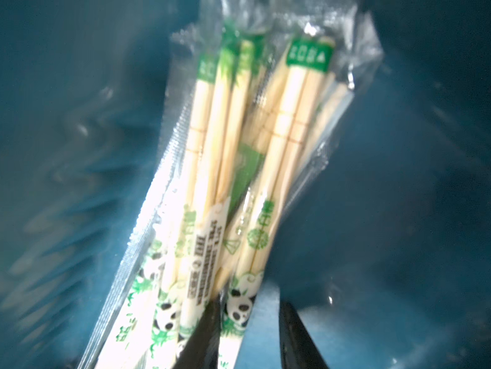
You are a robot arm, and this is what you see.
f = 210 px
Q1. Which way is the green label at <310, 54> from the gripper, left or right? Use a full sentence.
A1. To bring the tool in line with the green label at <310, 54>, nudge it right.

